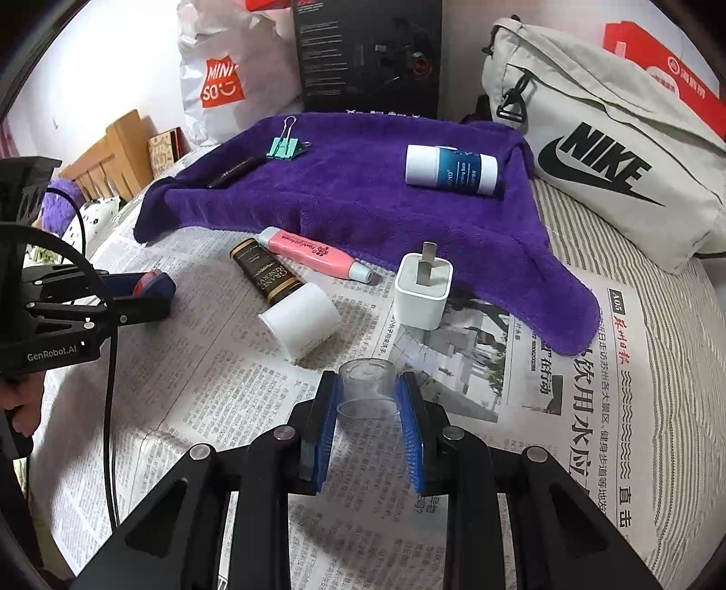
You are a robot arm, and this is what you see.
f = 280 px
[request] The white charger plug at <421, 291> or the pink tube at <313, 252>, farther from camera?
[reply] The pink tube.
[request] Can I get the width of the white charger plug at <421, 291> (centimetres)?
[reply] Around 2.6 cm.
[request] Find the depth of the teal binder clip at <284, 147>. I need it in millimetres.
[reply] Around 272 mm.
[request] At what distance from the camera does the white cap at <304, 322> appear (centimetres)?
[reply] Around 12.3 cm.
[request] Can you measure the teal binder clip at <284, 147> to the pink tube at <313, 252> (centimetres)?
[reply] Around 19.3 cm.
